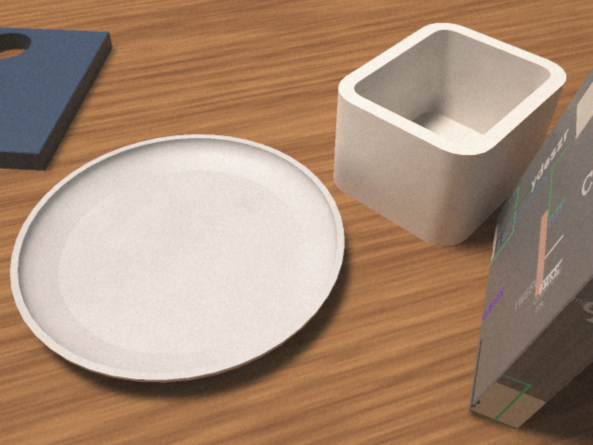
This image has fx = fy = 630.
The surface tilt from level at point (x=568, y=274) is 79°.
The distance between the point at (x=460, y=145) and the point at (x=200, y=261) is 12.1 centimetres.
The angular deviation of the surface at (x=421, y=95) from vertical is 0°.
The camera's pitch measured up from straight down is 44°.
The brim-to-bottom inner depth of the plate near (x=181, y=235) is 1.0 centimetres.
